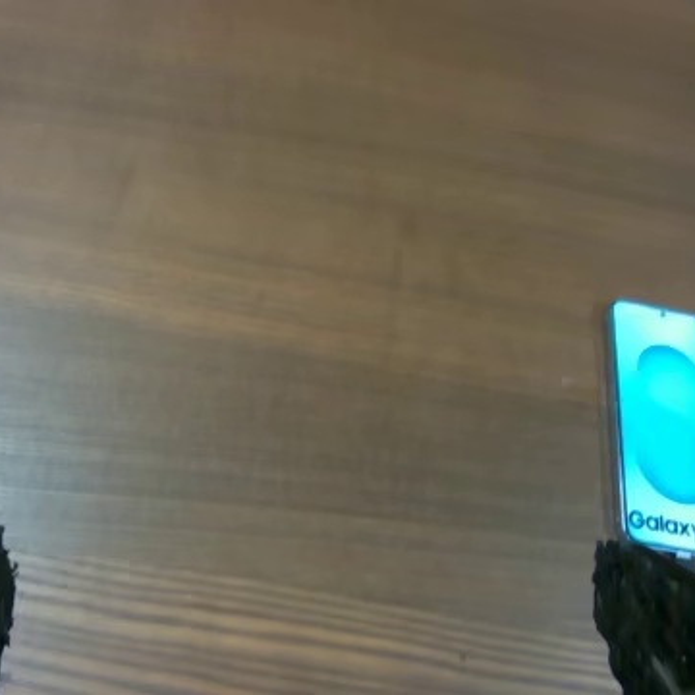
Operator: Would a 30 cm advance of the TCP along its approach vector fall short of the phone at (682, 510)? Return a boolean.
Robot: False
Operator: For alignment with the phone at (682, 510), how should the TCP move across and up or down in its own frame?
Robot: 7.8 in to the right, then 6.1 in down
